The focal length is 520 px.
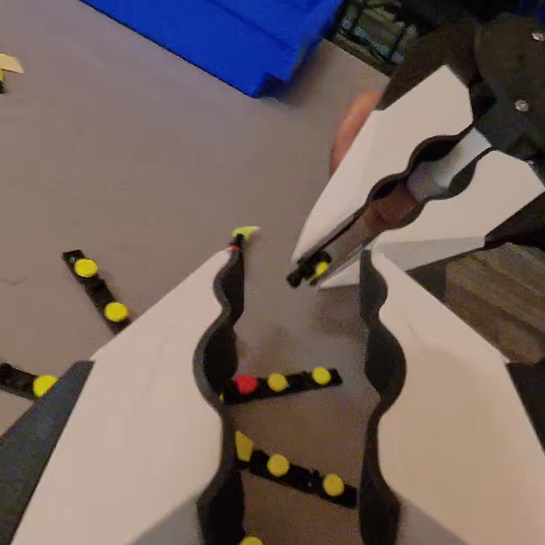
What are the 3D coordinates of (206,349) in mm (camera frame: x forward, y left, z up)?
(98, 12, -15)

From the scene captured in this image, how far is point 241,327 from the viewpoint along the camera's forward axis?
9.86 inches

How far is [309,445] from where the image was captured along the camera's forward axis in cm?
21.7

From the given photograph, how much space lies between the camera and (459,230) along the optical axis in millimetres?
182

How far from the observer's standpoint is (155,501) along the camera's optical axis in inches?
2.71

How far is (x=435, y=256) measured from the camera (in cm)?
18.1

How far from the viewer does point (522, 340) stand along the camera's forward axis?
5.319 ft

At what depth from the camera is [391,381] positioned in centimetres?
10.0

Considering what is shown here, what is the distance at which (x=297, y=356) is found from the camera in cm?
25.1

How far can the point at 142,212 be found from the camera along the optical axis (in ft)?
0.92
